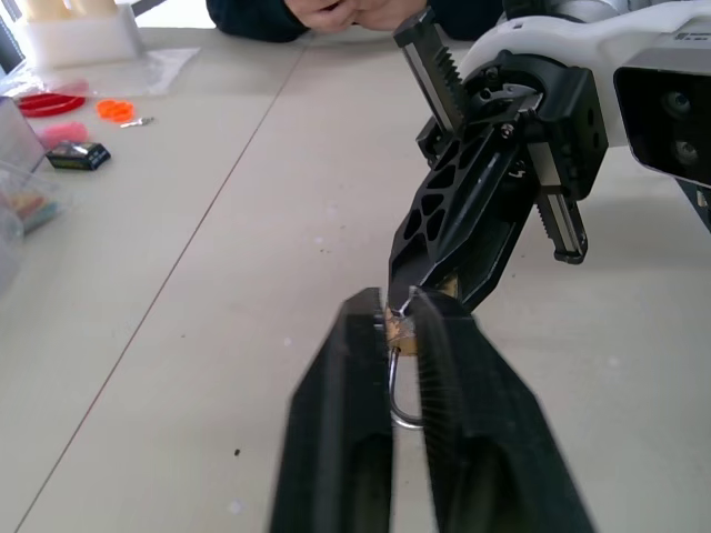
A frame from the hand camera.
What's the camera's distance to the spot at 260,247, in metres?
0.313
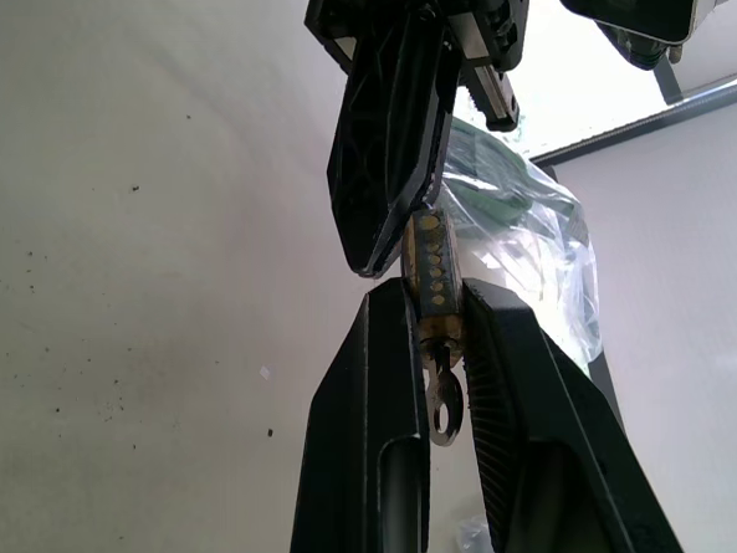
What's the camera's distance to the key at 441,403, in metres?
0.085
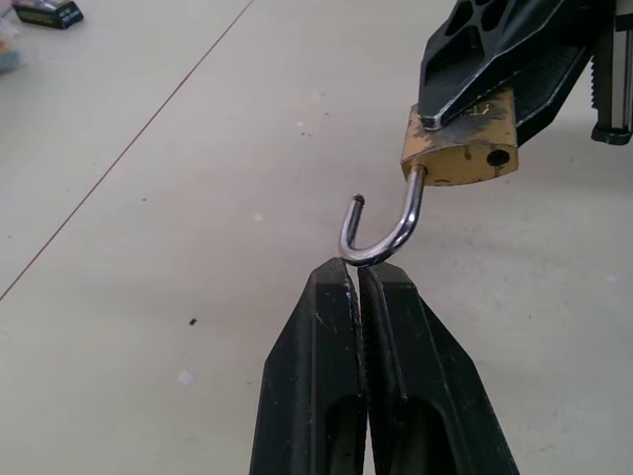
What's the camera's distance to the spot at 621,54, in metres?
0.114
